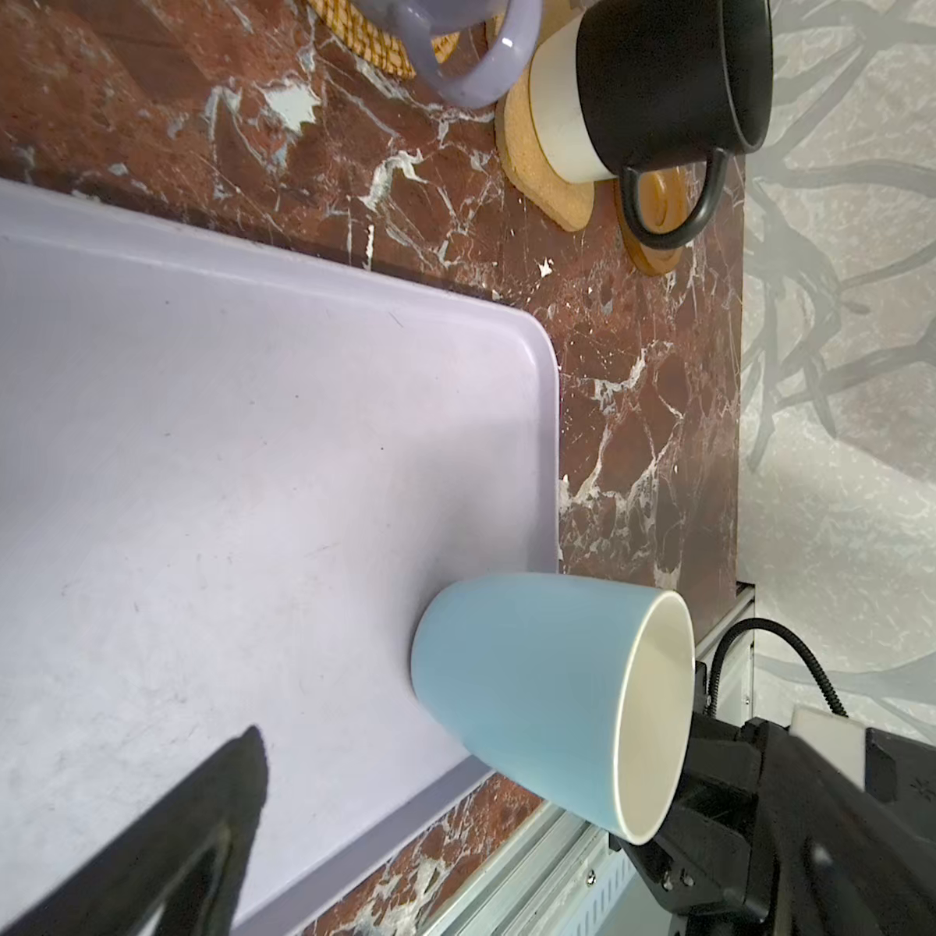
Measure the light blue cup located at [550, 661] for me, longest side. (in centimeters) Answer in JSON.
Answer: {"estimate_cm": 12.1}
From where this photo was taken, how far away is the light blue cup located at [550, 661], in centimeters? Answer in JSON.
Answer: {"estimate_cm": 18.8}
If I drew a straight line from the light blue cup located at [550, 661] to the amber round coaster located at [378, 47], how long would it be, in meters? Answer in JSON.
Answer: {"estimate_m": 0.231}
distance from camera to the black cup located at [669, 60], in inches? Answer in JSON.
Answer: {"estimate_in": 9.0}
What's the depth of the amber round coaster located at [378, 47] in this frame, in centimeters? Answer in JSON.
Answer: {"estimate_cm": 20.9}
